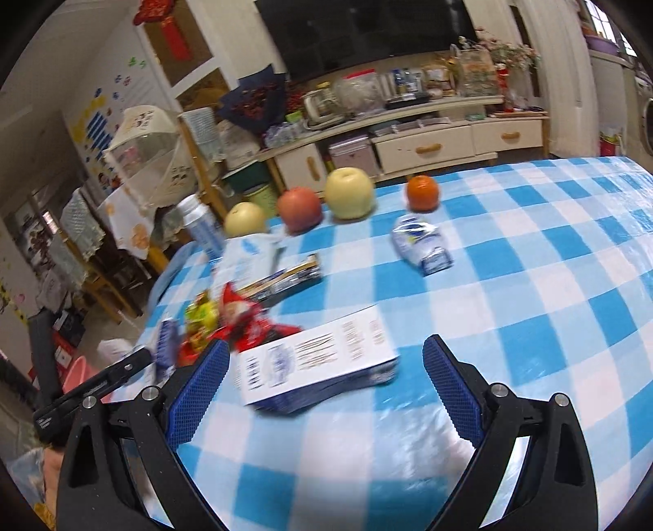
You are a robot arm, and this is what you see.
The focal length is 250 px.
Prompt: At which pixel can you see the orange, and how far away, in millimetres?
Response: (422, 191), 317 mm

Prompt: Give a pixel on the crumpled white-blue packet, and its distance along the optical axis in millimetres.
Response: (420, 244), 258 mm

